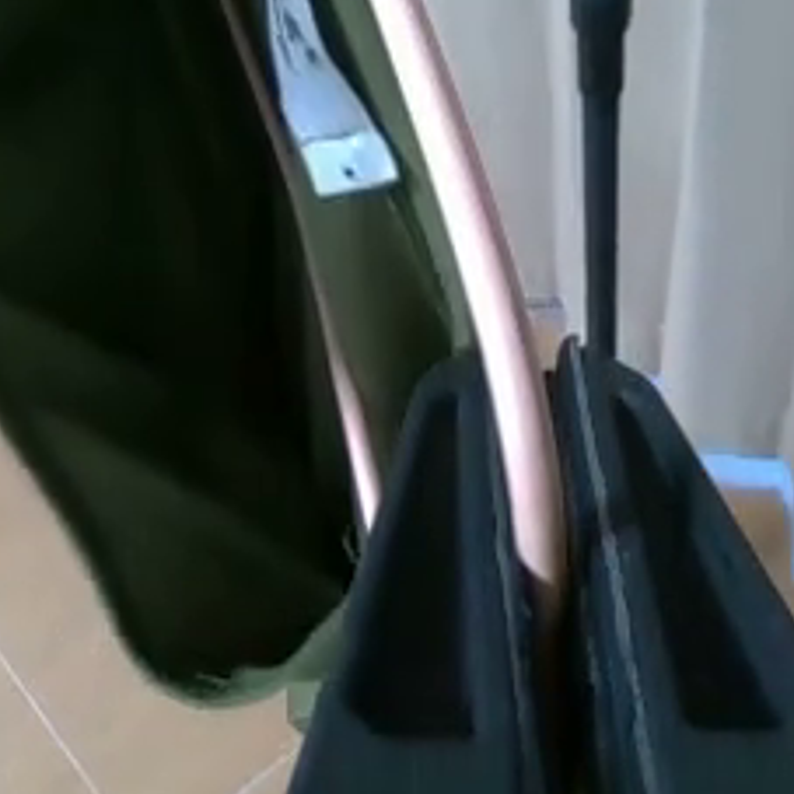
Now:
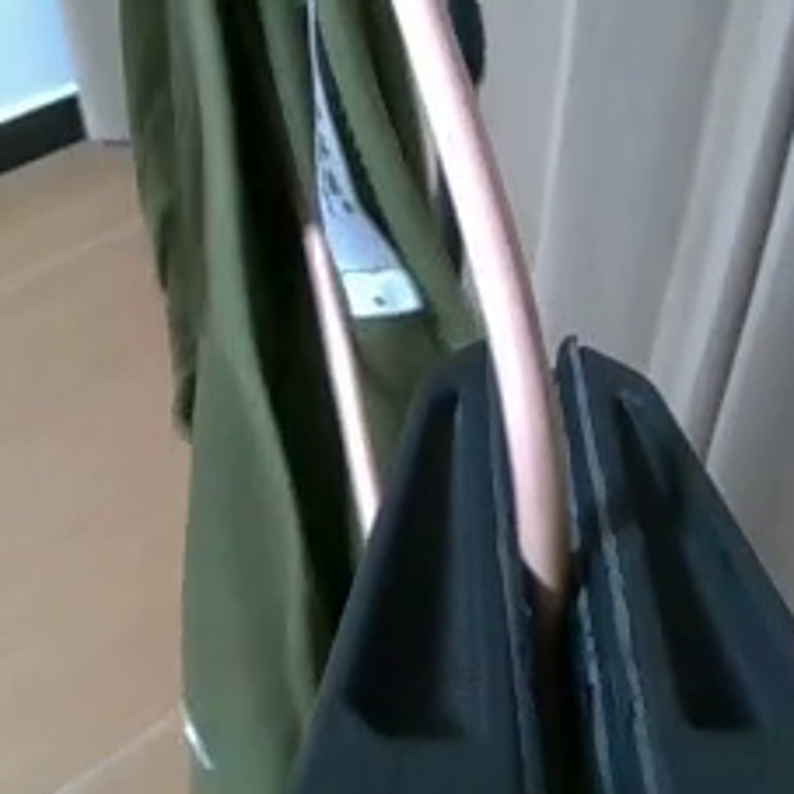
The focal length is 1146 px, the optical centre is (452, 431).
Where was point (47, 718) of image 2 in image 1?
[217, 721]
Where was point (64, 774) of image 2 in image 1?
[241, 776]
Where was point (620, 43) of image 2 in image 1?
out of view
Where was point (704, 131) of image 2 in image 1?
out of view
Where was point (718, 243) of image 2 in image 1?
out of view
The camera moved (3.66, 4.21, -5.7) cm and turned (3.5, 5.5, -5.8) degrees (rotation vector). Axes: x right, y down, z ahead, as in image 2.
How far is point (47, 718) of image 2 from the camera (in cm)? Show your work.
Same point in image 1: (217, 721)
Lens distortion: small
Without the rotation = (217, 721) rotated by (-3.5, -5.5, 5.8) degrees = (61, 773)
Disparity in y = 773 − 718 = 55 px
Pixels from centre = 773 − 431 = 342 px
Depth = (focal length × move down − pixels from centre × move ahead) / disparity = (1146 × 4.21 − 342 × (-5.7)) / 55 = (4824.66 − (-1949.4)) / 55 = 6774.06 / 55 = 123.2 cm
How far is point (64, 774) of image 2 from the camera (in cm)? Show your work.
Same point in image 1: (241, 776)
Lens distortion: small
Without the rotation = (241, 776) rotated by (-3.5, -5.5, 5.8) degrees = (80, 833)
Disparity in y = 833 − 774 = 59 px
Pixels from centre = 833 − 431 = 402 px
Depth = (focal length × move down − pixels from centre × move ahead) / disparity = (1146 × 4.21 − 402 × (-5.7)) / 59 = (4824.66 − (-2291.4)) / 59 = 7116.06 / 59 = 120.6 cm
